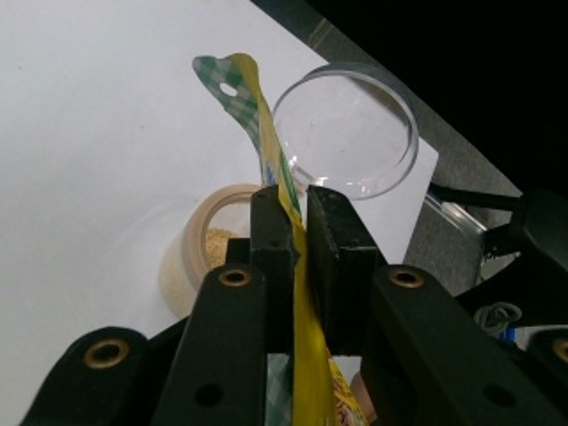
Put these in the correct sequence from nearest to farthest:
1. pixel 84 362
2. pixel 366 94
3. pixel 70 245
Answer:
1. pixel 84 362
2. pixel 366 94
3. pixel 70 245

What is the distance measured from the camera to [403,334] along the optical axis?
62 millimetres

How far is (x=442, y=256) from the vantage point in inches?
55.50

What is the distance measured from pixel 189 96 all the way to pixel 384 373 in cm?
32.7

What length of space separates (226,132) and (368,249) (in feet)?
0.96

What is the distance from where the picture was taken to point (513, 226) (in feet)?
1.25

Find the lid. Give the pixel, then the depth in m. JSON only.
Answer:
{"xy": [347, 134], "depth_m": 0.216}

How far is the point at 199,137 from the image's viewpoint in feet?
1.12

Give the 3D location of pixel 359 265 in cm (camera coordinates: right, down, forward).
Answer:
(1.6, 1.1, 8.2)

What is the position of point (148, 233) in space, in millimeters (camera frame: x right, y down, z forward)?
(-105, 16, 292)

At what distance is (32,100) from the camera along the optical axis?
0.931ft

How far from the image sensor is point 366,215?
39.4cm

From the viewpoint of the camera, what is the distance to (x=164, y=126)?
12.90 inches

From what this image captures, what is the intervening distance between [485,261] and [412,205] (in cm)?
123.6

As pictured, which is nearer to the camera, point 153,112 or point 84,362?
point 84,362

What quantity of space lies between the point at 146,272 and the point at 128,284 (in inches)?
0.61

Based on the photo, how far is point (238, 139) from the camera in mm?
358

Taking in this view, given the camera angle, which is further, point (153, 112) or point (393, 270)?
point (153, 112)
